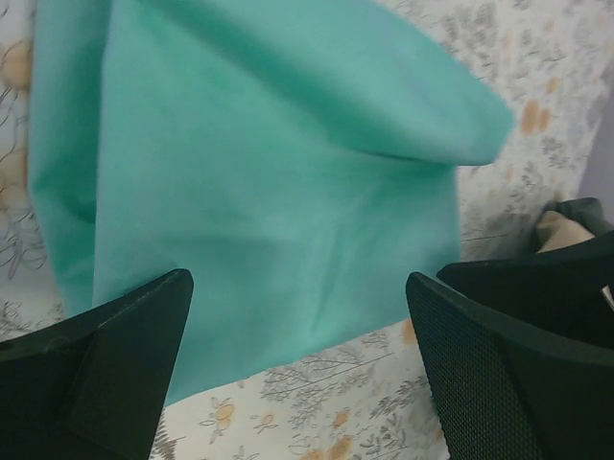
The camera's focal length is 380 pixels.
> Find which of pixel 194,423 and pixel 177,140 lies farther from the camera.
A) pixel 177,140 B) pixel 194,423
B) pixel 194,423
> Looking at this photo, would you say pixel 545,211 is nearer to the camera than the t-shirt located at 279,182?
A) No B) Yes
A) No
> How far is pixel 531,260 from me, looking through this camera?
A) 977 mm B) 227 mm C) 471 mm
B) 227 mm
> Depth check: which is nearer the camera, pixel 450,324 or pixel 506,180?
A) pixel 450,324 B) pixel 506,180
A) pixel 450,324
